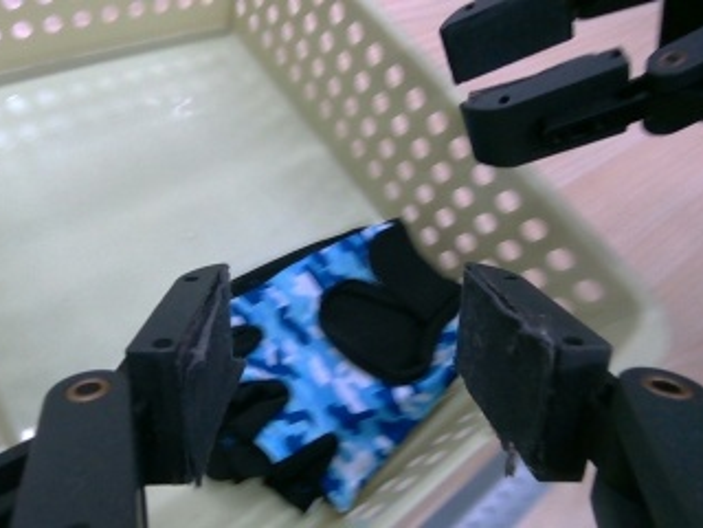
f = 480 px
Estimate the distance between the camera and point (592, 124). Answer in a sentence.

The image puts point (592, 124) at a depth of 0.133 m.

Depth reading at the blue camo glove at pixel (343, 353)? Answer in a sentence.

The distance between the lens and the blue camo glove at pixel (343, 353) is 0.190 m.

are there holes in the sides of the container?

yes, its sides are dotted with rows of round holes.

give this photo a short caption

gripper over a basket with patterned fabric

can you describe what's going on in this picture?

a pale, cream-coloured plastic basket with perforated sides sits on a light wood-look surface. inside it is a blue camo fabric item with black patches that looks like a glove. black gripper parts reach in from the edges of the view, and the picture is a bit blurry.

